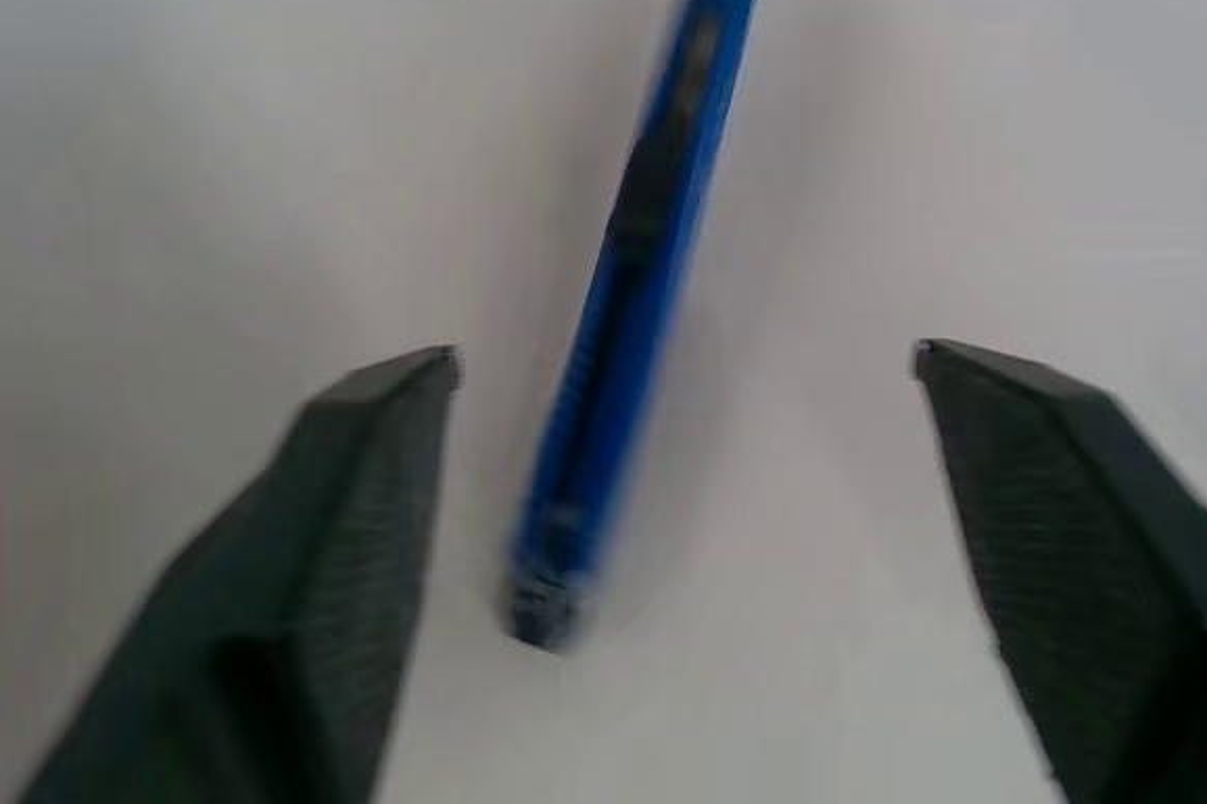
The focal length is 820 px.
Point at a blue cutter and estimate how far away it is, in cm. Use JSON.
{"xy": [663, 186], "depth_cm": 13.1}
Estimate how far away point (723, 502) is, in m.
0.125
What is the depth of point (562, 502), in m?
0.117
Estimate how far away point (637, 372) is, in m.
0.124
